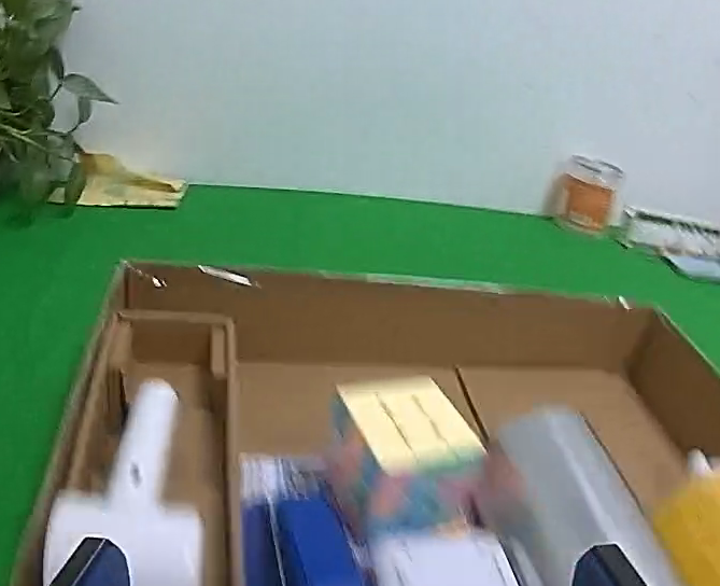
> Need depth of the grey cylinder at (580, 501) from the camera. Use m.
I'd say 0.296 m.
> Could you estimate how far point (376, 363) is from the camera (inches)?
Depth: 20.8 in.
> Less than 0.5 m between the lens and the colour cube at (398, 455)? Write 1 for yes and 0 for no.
1
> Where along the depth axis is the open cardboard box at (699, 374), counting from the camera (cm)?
Maybe 47.8 cm.
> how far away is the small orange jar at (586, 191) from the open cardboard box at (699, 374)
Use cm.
Just about 53.0 cm.
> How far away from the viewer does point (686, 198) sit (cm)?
107.0 cm.
